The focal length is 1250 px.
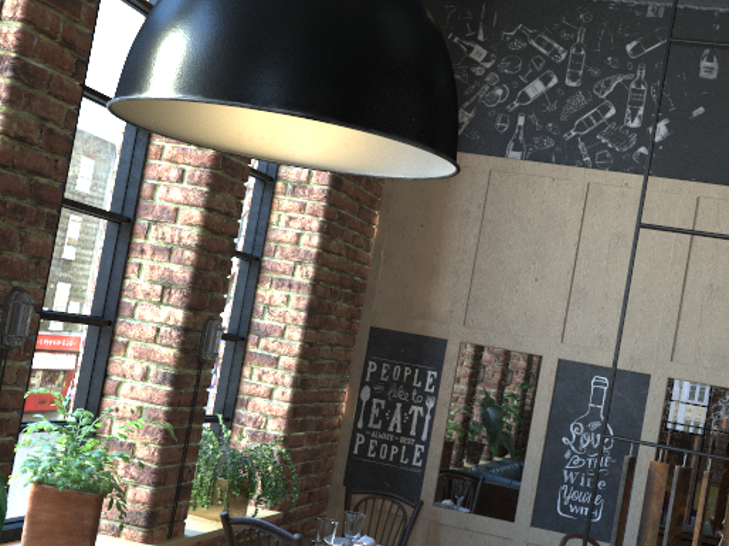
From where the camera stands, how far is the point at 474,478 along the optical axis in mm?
5745

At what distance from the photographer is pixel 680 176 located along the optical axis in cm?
565

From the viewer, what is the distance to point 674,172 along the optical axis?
5654mm

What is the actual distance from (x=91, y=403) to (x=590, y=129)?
2.79 metres

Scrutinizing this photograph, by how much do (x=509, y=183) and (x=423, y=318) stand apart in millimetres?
746

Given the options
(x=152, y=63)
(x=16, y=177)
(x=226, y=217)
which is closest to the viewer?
(x=152, y=63)

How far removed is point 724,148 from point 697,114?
196 millimetres

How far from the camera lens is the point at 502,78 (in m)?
5.91

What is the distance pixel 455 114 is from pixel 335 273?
371cm

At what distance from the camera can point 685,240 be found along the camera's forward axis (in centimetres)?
559

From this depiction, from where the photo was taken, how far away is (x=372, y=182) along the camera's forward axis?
5.79 meters

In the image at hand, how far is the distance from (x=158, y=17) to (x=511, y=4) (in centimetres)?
442

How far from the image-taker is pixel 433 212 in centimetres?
592

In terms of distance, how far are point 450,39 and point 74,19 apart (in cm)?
315

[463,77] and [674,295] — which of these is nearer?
[674,295]

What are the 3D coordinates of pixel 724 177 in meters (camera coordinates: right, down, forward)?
(1.60, -0.42, 5.59)

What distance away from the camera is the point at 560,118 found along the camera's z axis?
19.1 ft

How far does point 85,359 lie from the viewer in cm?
402

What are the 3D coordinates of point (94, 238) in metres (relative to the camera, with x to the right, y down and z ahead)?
(-0.86, -0.11, 3.96)

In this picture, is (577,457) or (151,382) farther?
(577,457)

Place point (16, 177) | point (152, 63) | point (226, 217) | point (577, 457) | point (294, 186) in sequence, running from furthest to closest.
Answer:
point (577, 457)
point (294, 186)
point (226, 217)
point (16, 177)
point (152, 63)

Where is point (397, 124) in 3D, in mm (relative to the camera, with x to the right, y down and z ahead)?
(43, -197, 1655)

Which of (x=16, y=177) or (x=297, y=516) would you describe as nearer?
(x=16, y=177)
